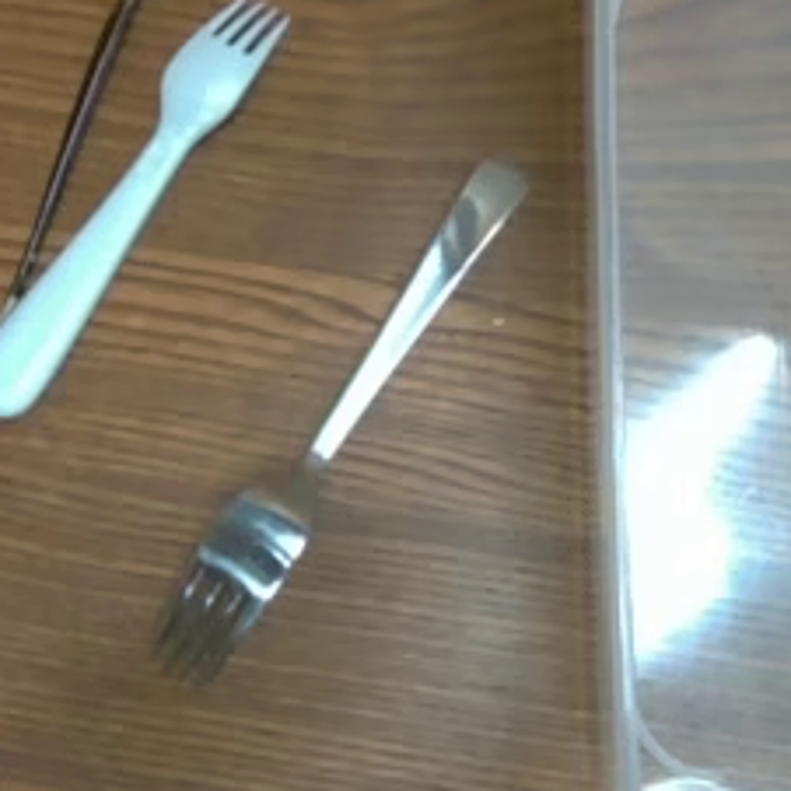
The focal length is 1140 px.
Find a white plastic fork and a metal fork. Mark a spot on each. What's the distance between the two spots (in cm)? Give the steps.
White plastic fork: pixel (215, 68), depth ≈ 36.7 cm
Metal fork: pixel (253, 544), depth ≈ 33.6 cm
Offset across the image ≈ 14.9 cm
Depth offset = 36.7 − 33.6 = 3.1 cm
Total distance = √(offset across the image² + depth offset²) = √(14.9² + 3.1²) = 15.2 cm
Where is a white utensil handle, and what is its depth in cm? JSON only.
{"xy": [36, 334], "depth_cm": 34.3}
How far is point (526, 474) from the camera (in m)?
0.351
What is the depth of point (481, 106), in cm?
38.0
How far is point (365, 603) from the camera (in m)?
0.337
